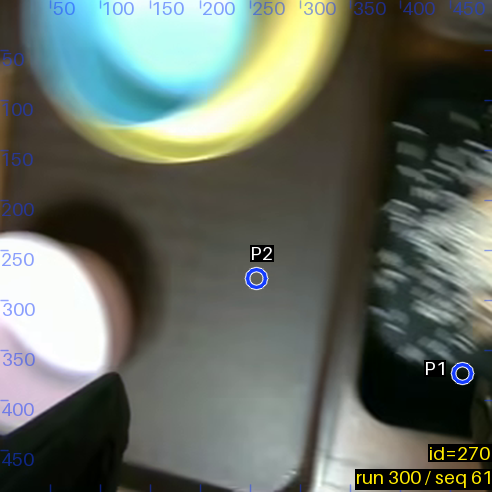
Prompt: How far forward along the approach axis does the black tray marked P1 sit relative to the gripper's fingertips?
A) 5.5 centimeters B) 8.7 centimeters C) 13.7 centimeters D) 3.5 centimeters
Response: C

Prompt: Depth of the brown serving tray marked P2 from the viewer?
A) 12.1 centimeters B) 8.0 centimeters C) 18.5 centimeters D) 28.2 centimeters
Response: D

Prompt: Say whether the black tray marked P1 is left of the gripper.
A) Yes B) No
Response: B

